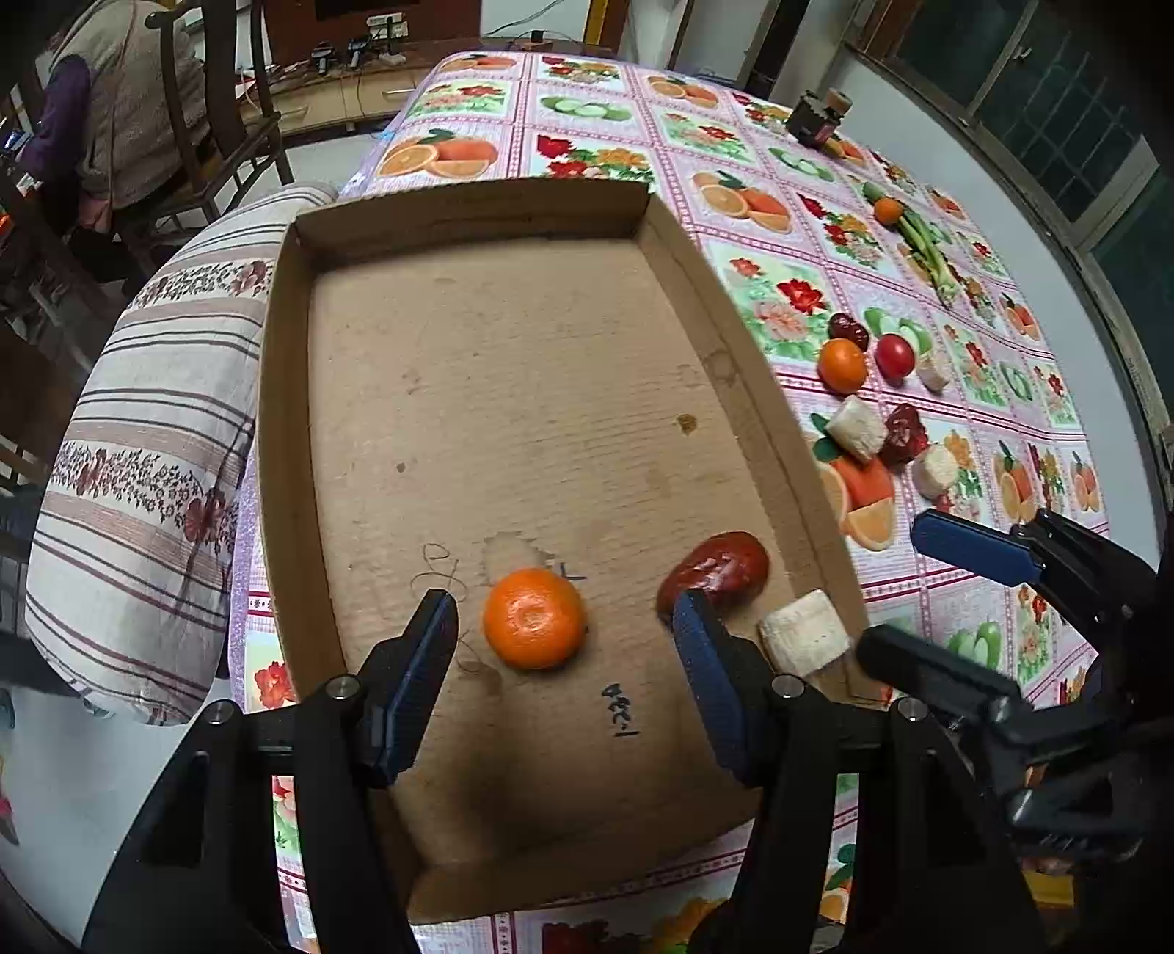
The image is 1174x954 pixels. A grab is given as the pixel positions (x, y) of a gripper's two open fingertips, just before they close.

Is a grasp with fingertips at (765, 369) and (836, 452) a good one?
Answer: No

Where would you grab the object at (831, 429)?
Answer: [[816, 394], [878, 476]]

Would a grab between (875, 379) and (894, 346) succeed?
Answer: Yes

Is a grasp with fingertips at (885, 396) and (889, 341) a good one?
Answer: Yes

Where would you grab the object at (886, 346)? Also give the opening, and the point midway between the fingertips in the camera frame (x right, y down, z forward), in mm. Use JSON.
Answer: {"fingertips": [[864, 333], [907, 394]], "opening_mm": 53, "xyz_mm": [227, -83, 253]}

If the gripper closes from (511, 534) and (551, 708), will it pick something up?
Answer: Yes

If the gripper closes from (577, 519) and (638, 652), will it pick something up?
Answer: No

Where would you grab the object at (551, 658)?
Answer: [[500, 551], [566, 690]]

